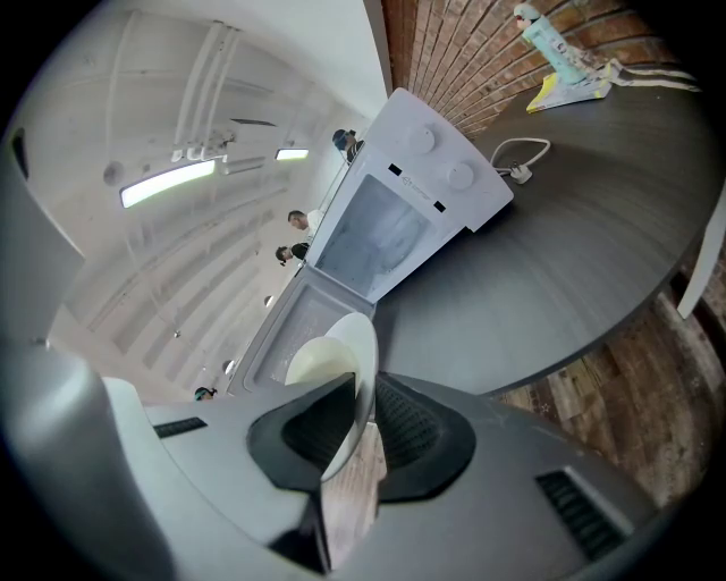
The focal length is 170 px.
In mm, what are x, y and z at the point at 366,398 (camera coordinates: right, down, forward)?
(1, 73, 101)

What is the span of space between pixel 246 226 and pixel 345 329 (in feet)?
17.23

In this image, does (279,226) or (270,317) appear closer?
(270,317)

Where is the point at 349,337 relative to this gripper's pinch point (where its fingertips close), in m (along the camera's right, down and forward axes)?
(-0.006, -0.012, 0.033)

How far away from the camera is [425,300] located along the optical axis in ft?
1.09

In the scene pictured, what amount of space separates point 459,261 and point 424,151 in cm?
19.8

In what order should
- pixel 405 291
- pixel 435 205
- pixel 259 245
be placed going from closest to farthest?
pixel 435 205, pixel 405 291, pixel 259 245

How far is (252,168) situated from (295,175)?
2496 mm

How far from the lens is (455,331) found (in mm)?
229

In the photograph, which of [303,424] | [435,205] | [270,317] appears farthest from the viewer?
[270,317]

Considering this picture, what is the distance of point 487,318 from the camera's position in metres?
0.19

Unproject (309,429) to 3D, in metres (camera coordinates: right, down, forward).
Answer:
(-0.025, 0.062, 0.061)

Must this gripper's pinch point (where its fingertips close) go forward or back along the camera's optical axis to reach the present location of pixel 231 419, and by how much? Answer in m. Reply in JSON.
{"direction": "back", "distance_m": 0.063}

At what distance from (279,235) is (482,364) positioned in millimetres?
5953

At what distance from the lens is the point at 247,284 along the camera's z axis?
4811mm

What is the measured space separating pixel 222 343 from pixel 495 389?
637.6 centimetres

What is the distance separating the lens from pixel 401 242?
49.5 centimetres

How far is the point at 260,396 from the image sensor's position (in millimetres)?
63

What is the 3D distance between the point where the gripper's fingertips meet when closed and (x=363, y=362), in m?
0.01

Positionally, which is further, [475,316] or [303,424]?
[475,316]

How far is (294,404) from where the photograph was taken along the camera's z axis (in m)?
0.06

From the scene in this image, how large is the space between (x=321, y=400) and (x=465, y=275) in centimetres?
28.3

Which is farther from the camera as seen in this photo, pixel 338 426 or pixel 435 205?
pixel 435 205

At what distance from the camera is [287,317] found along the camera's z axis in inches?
14.97

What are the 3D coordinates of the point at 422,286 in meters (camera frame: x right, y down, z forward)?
(0.125, -0.004, 0.365)

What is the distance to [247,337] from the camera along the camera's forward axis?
187.12 inches

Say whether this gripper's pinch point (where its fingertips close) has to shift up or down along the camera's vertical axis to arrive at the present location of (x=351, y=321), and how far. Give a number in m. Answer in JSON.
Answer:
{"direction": "up", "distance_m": 0.024}
